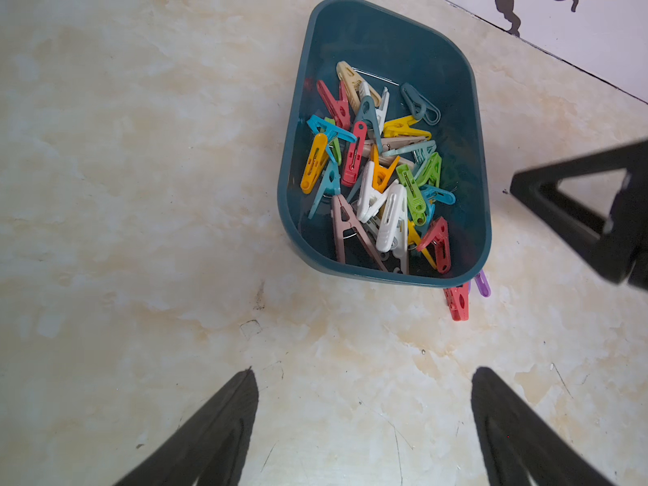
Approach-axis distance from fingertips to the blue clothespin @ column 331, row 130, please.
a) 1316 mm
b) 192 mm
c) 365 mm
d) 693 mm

b

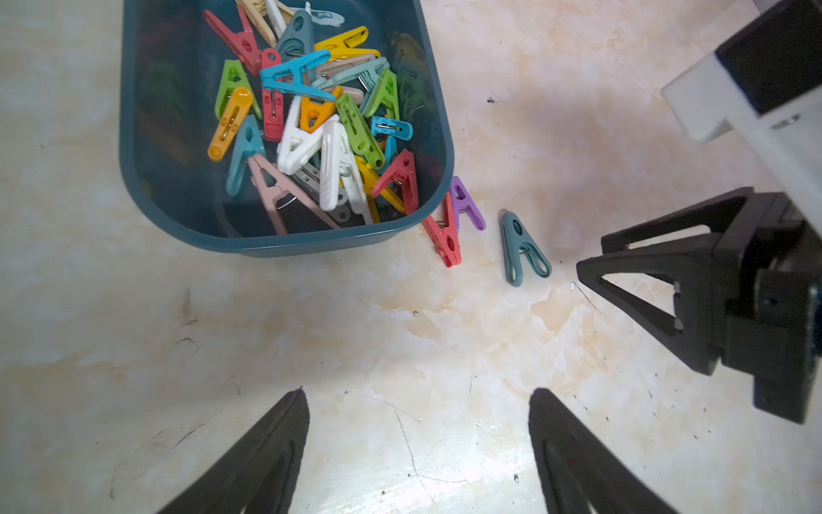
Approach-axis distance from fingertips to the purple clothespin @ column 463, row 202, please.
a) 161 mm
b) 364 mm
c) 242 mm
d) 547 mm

a

